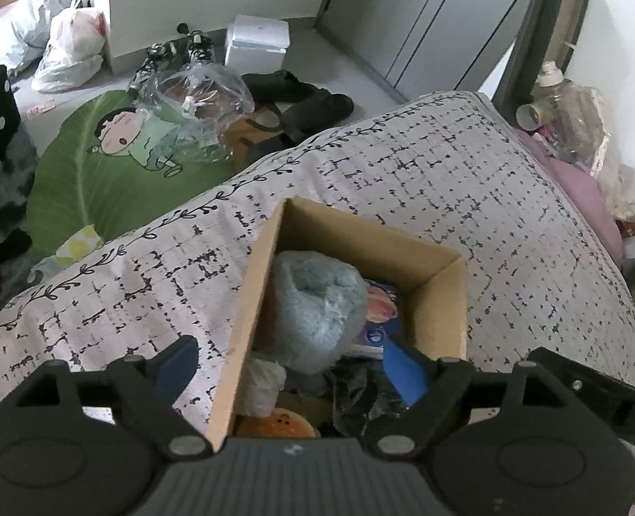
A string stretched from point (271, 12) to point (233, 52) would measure 0.364 m.
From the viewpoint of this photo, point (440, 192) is 0.425 m away.
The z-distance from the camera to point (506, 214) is 0.442 m.
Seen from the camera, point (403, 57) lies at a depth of 1.160 m.
